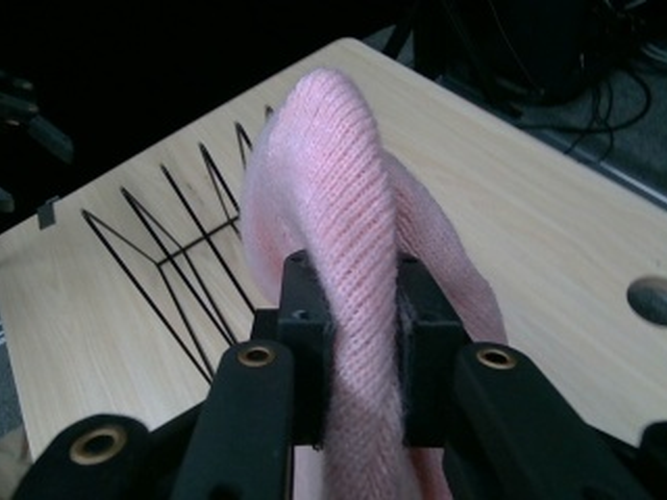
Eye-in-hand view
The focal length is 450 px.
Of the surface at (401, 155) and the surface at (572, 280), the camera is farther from the surface at (401, 155).
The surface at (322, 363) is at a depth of 79 millimeters.
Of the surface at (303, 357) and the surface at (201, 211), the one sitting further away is the surface at (201, 211).
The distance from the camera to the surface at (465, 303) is 126 millimeters.
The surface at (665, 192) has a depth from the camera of 1251 millimeters.
